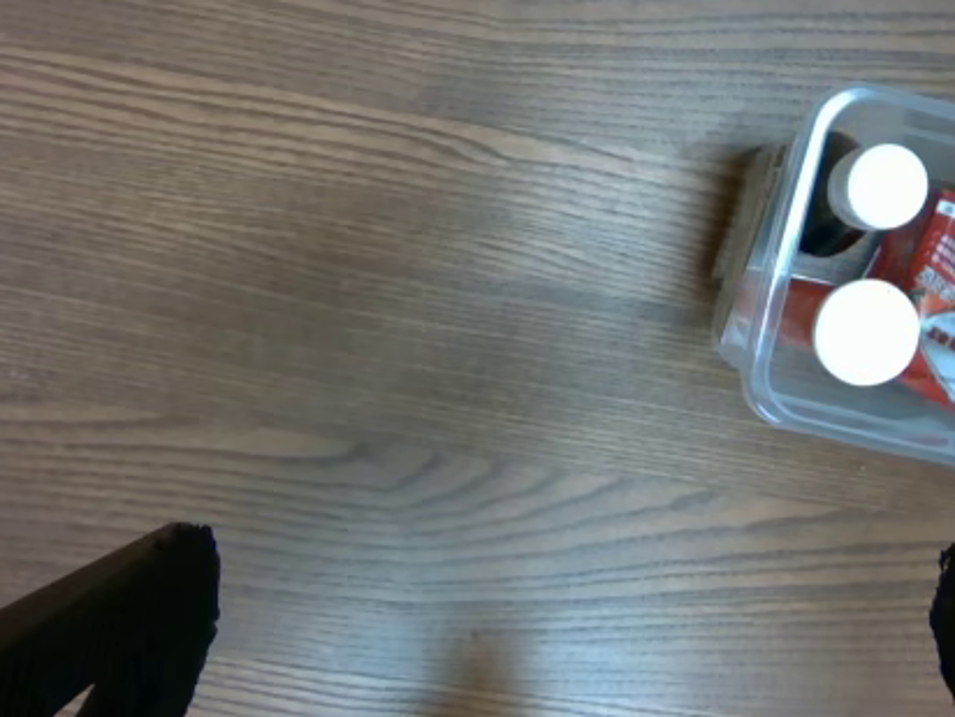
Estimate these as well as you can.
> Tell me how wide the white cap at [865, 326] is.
Approx. 3 cm
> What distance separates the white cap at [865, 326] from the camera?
Approx. 24 cm
